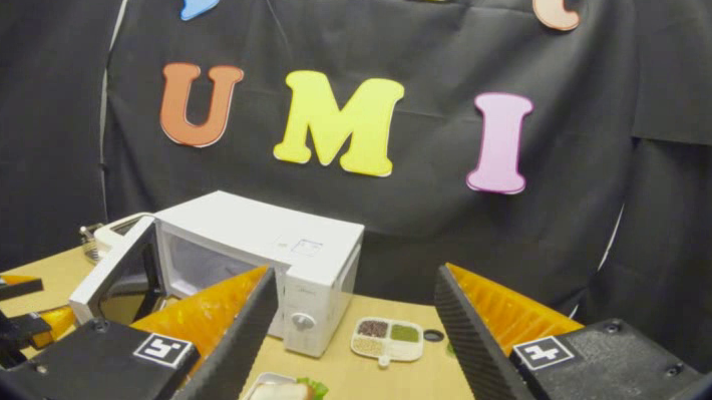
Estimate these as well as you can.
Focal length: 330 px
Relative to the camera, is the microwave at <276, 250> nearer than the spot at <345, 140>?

yes

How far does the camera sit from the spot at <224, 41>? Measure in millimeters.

874 millimeters

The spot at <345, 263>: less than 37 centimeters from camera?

no

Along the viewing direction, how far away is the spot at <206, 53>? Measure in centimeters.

89.2 centimeters

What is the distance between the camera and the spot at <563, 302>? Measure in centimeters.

90.2 centimeters

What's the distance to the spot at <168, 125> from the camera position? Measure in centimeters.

97.9 centimeters

